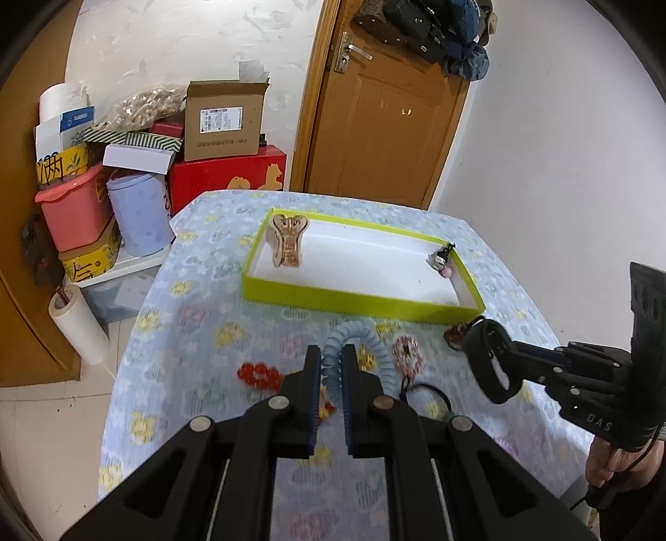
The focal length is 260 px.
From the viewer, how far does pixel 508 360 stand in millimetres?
145

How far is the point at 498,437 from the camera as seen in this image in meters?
0.176

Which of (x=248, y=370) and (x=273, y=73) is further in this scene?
(x=273, y=73)

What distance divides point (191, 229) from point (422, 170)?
1312 millimetres

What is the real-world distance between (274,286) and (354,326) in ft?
0.433

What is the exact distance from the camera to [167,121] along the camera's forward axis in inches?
19.63

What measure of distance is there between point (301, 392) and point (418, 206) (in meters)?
1.575

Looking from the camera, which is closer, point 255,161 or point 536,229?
point 255,161

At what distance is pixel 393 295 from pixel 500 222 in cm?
124.1

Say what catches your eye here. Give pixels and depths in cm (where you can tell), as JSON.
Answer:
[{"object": "lime-green tray", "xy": [362, 298], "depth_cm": 25.1}, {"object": "pink bin", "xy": [75, 208]}, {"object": "red bead bracelet", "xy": [258, 375]}, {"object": "pale blue spiral hair tie", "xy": [377, 343]}, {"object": "small dark charm", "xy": [441, 260], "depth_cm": 35.1}, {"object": "pink bead bracelet", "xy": [406, 352]}]

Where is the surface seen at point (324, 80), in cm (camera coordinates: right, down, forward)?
(-1.8, -77.8, 74.1)

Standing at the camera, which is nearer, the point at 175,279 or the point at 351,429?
the point at 351,429

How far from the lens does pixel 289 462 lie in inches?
5.84

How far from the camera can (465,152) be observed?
1.213m

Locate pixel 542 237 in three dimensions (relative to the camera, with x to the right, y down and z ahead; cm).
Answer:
(105.1, -23.6, 91.6)

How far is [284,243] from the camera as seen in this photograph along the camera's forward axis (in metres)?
0.292

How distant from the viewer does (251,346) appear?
0.709 ft

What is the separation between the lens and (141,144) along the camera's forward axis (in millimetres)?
470
